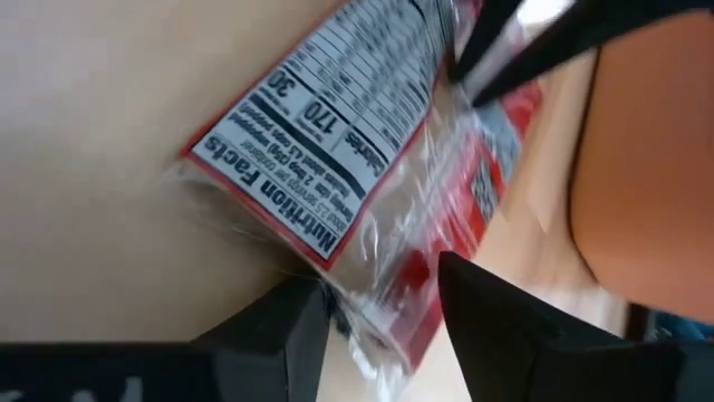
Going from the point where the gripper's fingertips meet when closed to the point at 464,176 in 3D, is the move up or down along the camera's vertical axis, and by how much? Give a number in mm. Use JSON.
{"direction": "up", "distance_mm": 28}

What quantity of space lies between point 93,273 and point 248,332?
35mm

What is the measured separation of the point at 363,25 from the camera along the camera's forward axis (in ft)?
0.366

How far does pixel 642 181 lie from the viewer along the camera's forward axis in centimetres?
24.1

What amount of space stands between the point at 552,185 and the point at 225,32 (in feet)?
0.706

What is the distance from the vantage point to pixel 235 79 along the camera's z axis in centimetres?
8.8

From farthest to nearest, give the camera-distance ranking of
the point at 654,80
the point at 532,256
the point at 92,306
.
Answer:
the point at 654,80 → the point at 532,256 → the point at 92,306

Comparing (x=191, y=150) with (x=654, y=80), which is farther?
(x=654, y=80)

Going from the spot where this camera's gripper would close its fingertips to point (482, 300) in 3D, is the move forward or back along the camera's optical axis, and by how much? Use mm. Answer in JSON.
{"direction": "back", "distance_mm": 32}

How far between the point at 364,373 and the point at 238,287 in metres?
0.054

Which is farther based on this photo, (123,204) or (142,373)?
(123,204)

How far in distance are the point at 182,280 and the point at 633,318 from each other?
0.448 m

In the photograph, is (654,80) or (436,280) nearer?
(436,280)

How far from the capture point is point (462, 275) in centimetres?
8.7

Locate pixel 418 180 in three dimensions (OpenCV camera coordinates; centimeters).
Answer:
(2.2, -0.8, 12.2)

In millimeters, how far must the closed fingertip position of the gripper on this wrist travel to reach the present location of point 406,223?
16

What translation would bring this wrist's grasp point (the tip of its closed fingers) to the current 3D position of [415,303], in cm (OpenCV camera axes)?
(1.0, 1.4, 0.7)

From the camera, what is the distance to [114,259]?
72 millimetres

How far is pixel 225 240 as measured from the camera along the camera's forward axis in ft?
0.282

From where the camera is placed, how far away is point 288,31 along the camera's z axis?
0.323ft

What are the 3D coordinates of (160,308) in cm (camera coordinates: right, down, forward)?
(-4.1, 2.3, 7.7)

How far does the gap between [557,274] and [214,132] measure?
233 millimetres

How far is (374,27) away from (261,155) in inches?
2.35

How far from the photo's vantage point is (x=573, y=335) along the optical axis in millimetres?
58

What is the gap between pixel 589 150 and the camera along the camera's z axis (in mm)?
279

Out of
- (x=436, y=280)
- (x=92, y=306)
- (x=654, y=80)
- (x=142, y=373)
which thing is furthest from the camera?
(x=654, y=80)

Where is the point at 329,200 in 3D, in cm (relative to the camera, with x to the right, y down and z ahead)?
(-0.6, -0.1, 9.7)
